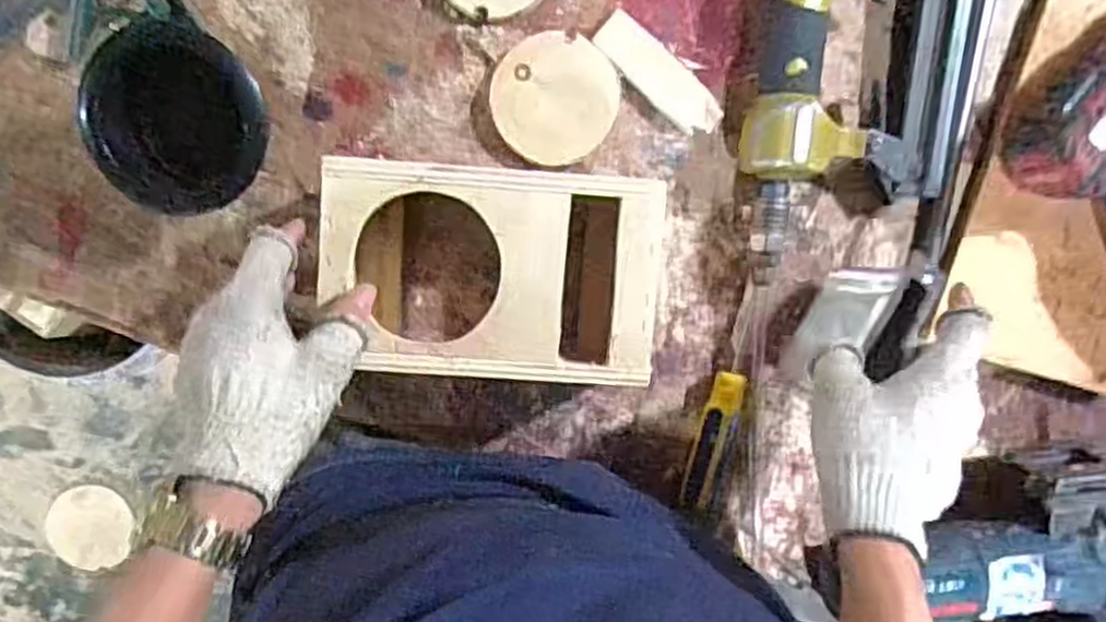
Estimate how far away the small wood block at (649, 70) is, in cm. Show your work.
Endpoints: (601, 25), (715, 130)
Real size: about 10.2 cm
Size in the image = sqrt((715 - 601)^2 + (130 - 25)^2) = 155 px
Focal length: about 810 px
Depth = focal length * real size / size in the image = 810 * 10.2 / 155 = 53.3 cm
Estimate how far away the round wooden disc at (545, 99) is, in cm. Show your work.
Endpoints: (554, 30), (554, 168)
Real size: about 9.0 cm
Size in the image = 168 - 30 = 138 px
Depth = focal length * real size / size in the image = 810 * 9.0 / 138 = 52.8 cm
